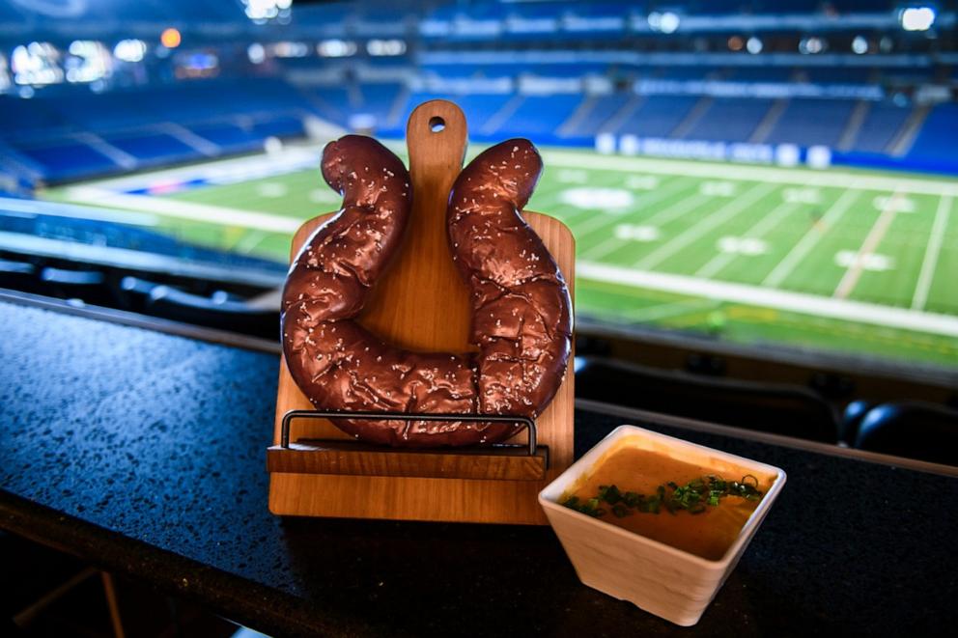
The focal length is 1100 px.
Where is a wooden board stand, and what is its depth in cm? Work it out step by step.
Pixel: (421, 326)
Endpoints: (401, 517), (459, 109)
Size in the image = √((459 - 401)² + (517 - 109)²) = 412 px
True size ≈ 31.8 cm
Depth = focal length · true size / size in the image = 1100 · 31.8 / 412 = 84.9 cm
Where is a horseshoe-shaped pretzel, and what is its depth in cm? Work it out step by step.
Pixel: (491, 283)
Endpoints: (380, 144), (450, 445)
Size in the image = √((450 - 380)² + (445 - 144)²) = 309 px
True size ≈ 22.8 cm
Depth = focal length · true size / size in the image = 1100 · 22.8 / 309 = 81.2 cm
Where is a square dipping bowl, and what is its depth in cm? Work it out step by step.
Pixel: (639, 553)
Endpoints: (560, 538), (761, 522)
Size in the image = √((761 - 560)² + (538 - 522)²) = 202 px
True size ≈ 13.2 cm
Depth = focal length · true size / size in the image = 1100 · 13.2 / 202 = 71.9 cm
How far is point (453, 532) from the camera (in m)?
0.833
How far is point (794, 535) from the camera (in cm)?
82.4
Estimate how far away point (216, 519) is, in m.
0.849
